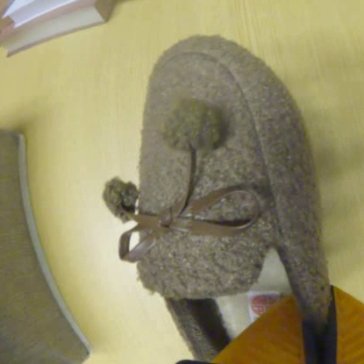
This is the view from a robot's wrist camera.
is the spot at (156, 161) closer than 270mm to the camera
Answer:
yes
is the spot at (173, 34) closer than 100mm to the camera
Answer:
no
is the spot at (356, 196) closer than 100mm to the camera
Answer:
no
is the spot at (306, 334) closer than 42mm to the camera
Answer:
no
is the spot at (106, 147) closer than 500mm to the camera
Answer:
yes
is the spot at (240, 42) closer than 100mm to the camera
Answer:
no
